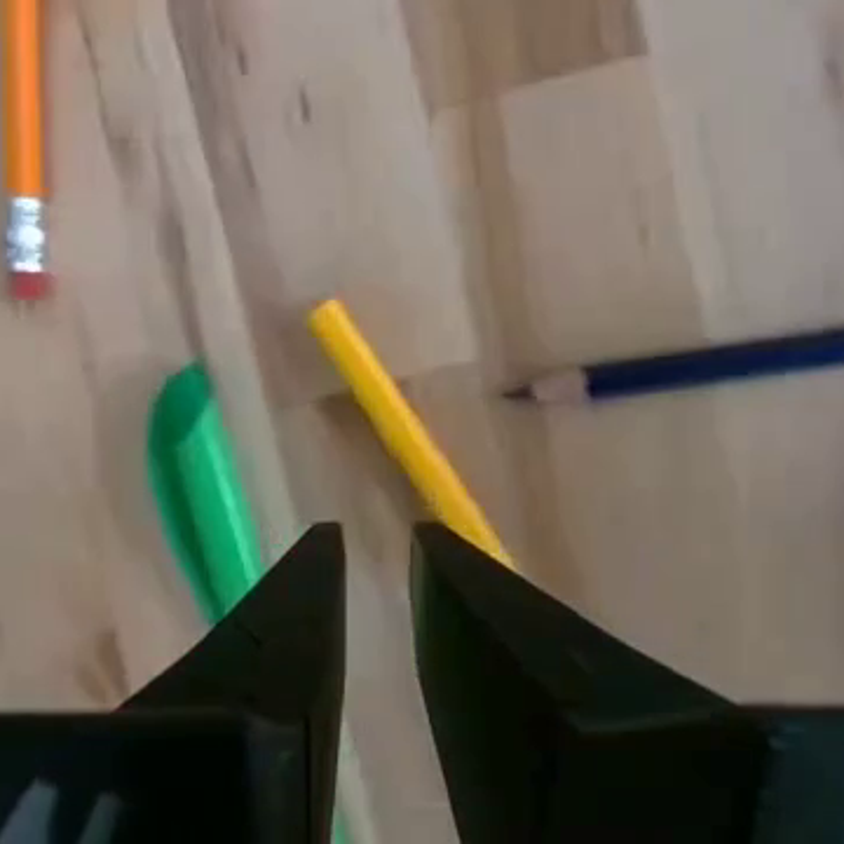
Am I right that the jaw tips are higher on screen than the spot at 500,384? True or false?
false
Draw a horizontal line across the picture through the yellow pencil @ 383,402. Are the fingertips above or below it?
below
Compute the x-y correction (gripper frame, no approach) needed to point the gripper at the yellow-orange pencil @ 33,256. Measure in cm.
6.6 cm to the left, then 3.4 cm up
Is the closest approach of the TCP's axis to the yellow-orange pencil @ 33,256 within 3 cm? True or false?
false
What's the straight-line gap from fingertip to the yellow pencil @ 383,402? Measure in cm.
4.6 cm
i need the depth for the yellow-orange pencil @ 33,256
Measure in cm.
15.1 cm
